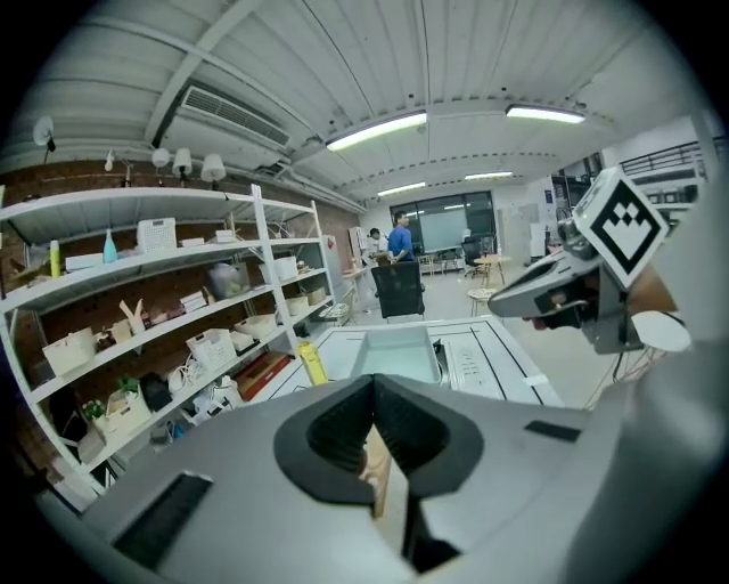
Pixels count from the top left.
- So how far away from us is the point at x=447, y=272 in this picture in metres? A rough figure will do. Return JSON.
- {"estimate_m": 5.4}
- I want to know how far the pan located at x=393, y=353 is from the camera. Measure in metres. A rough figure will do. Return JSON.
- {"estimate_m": 0.4}
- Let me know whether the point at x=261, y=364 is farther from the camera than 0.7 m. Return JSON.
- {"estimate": true}
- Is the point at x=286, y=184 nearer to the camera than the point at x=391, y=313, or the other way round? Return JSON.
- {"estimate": "point at x=391, y=313"}
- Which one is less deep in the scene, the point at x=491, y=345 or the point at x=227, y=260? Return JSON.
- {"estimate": "point at x=491, y=345"}
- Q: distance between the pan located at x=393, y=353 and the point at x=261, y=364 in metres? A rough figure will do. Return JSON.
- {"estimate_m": 1.8}
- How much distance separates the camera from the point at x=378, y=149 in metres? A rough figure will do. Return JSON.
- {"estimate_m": 2.5}
